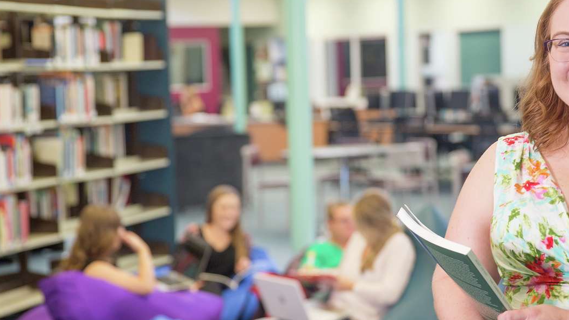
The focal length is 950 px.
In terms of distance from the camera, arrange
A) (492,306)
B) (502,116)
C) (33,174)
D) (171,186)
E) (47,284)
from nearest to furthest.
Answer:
1. (492,306)
2. (47,284)
3. (33,174)
4. (171,186)
5. (502,116)

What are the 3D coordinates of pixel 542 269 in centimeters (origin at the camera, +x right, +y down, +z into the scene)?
(43, 18, 157)

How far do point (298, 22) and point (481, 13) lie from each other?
9755 millimetres

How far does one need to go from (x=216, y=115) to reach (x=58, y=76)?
37.7 ft

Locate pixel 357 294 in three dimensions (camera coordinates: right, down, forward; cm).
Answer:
(38, 69, 487)

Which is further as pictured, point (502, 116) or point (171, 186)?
point (502, 116)

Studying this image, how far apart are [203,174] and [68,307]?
6.19m

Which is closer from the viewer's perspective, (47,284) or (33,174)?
(47,284)

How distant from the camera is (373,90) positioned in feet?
51.9

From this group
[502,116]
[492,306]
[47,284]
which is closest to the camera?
[492,306]

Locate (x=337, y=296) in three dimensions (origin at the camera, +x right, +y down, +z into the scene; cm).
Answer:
(28, 73, 506)

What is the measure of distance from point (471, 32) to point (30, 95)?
447 inches

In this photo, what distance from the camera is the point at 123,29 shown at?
24.8 feet

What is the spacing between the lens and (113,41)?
283 inches

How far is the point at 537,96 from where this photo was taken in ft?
5.53

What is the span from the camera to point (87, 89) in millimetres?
6841

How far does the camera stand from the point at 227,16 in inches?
764

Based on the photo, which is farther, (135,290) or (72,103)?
(72,103)

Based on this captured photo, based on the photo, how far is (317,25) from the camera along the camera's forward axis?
1895cm

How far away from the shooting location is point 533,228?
5.08 ft

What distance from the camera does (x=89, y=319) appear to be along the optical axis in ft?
16.1

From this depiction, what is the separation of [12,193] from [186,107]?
10.4 metres

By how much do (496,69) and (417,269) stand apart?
1178cm
